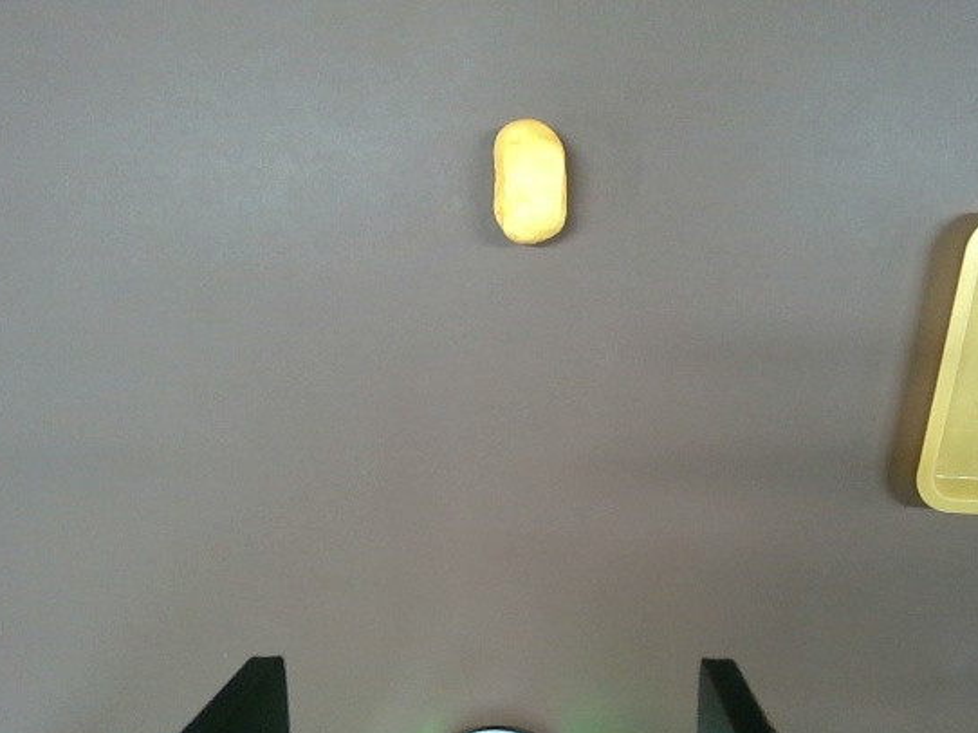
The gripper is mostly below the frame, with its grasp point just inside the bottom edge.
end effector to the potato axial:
15.2 in
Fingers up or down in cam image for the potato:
up
